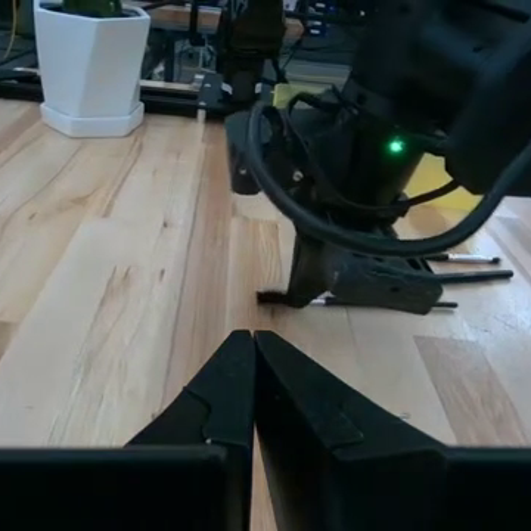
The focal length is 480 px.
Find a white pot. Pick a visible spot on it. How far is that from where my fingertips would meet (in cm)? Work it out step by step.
Where the fingertips would meet: pixel (258, 354), depth: about 11.0 cm
White pot: pixel (90, 49), depth: about 53.1 cm
Forward = object depth - fingertip depth = 53.1 - 11.0 = 42.1 cm
Right of the fingertips: about -14.8 cm
Down from the fingertips: about -26.6 cm
Straight-line distance = sqrt(forward^2 + right^2 + down^2) = sqrt(42.1^2 + (-14.8)^2 + (-26.6)^2) = 52.0 cm
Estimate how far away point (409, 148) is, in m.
0.245
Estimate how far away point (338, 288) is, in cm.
23.1
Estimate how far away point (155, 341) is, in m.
0.308
